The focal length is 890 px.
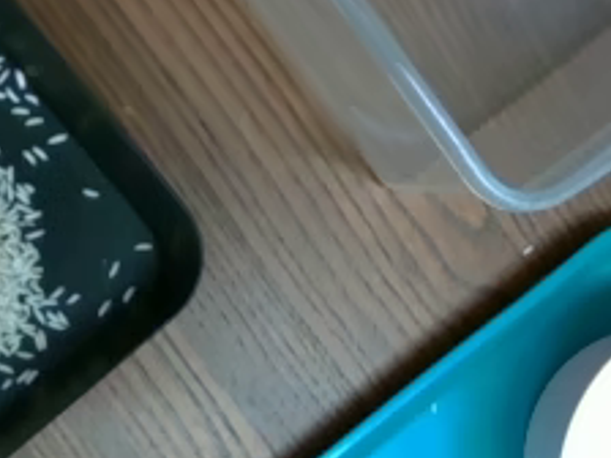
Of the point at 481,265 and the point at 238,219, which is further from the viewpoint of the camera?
the point at 481,265

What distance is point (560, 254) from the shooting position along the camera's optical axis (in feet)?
1.192

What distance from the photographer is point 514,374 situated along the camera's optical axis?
1.158 ft

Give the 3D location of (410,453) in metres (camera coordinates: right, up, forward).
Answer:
(0.038, -0.085, 0.341)

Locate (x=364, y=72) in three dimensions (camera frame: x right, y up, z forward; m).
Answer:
(0.016, 0.047, 0.282)

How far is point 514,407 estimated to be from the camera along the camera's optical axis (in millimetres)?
353

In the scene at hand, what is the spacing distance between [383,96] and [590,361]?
0.422 feet

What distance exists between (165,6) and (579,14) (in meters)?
0.159

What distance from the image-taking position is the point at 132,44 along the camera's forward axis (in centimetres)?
32.0

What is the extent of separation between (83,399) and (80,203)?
0.235ft

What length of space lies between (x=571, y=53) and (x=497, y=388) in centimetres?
13.1

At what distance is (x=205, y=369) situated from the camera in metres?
0.325

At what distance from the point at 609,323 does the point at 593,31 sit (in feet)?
0.368

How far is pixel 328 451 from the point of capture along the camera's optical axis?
32.7 cm

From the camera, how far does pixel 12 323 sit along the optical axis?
30.1 cm

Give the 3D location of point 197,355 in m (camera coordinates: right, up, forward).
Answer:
(-0.040, -0.047, 0.325)

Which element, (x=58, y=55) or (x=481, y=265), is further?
(x=481, y=265)

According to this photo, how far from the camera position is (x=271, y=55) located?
1.096ft

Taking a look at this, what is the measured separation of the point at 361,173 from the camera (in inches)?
13.49

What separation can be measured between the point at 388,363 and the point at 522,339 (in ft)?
0.170
